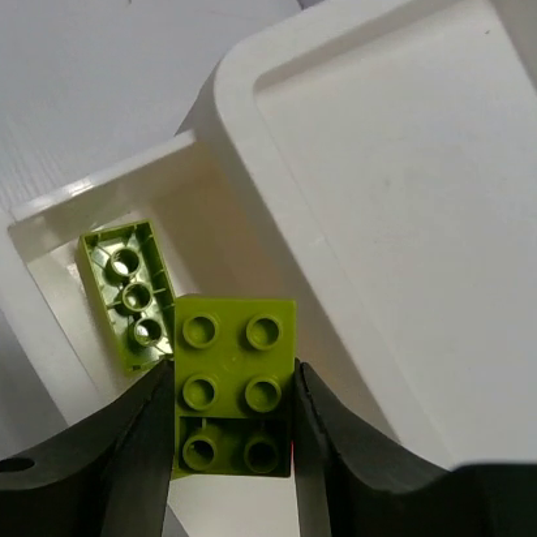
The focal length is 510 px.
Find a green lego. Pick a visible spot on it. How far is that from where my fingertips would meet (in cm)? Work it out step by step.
Where the fingertips would meet: at (235, 373), depth: about 14.9 cm
Green lego: at (235, 342), depth: about 13.5 cm
Forward = object depth - fingertip depth = 13.5 - 14.9 = -1.4 cm
Right of the fingertips: about 0.1 cm
Down from the fingertips: about -1.0 cm
Straight-line distance = sqrt(forward^2 + right^2 + down^2) = sqrt((-1.4)^2 + 0.1^2 + (-1.0)^2) = 1.7 cm
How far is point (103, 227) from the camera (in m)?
0.23
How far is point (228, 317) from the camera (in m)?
0.14
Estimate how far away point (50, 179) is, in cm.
38.8
